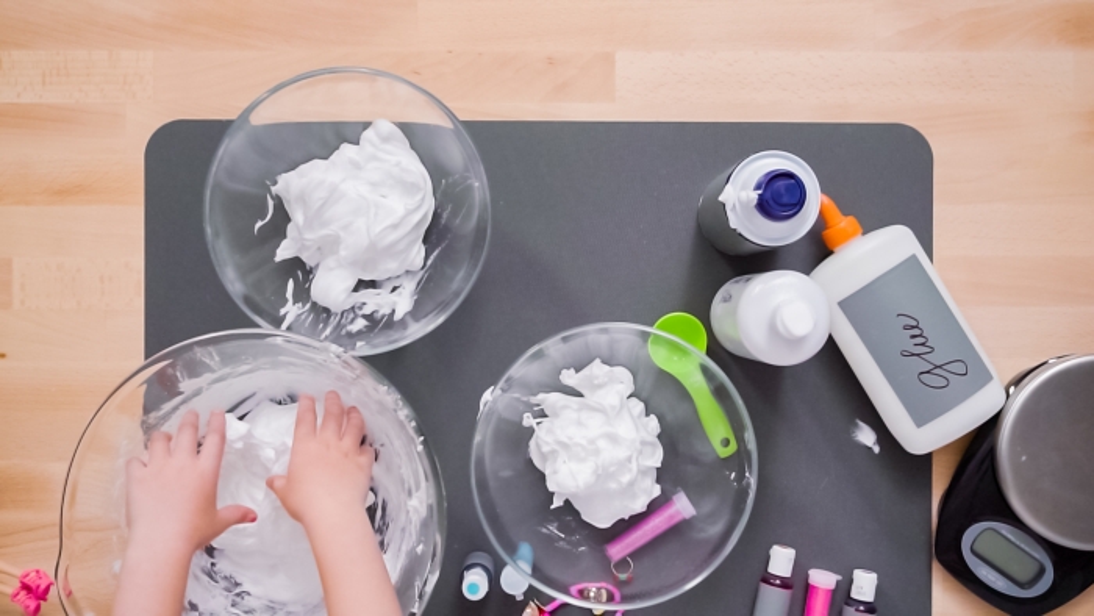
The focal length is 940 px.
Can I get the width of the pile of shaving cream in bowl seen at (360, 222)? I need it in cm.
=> 11.8 centimetres.
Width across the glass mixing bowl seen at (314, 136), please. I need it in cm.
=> 20.8 centimetres.
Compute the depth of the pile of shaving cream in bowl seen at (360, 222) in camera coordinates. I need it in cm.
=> 64.4 centimetres.
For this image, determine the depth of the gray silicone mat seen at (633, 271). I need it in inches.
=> 28.6 inches.
